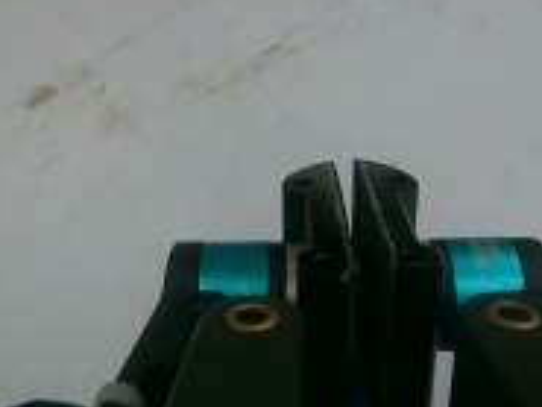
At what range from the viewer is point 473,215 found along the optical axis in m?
0.224

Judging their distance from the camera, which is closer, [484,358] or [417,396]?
[484,358]

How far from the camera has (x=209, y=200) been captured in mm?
244

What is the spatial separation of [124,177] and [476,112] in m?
0.143

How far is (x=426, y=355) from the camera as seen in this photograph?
0.089 m

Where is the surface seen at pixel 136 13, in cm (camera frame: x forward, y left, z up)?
(32.8, 6.8, 9.7)

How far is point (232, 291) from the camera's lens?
0.296 feet

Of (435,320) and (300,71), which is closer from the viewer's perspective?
(435,320)

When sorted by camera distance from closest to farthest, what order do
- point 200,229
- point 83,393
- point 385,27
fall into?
point 83,393, point 200,229, point 385,27

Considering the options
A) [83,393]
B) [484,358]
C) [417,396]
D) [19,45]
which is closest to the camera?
[484,358]

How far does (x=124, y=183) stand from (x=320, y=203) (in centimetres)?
16.2

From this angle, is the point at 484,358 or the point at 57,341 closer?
the point at 484,358

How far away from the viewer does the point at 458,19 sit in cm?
29.2

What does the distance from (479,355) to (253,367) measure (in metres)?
0.025

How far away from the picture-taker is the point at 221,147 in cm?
26.1

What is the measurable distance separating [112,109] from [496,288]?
0.228 metres

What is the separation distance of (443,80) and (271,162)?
0.270 ft

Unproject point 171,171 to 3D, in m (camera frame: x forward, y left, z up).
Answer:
(0.256, 0.040, 0.013)

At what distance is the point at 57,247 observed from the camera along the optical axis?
0.788 feet

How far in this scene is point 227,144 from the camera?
261 mm

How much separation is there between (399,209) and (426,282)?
1.6 cm

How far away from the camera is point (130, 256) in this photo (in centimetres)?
23.3

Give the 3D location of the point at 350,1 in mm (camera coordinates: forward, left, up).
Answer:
(310, -38, 98)
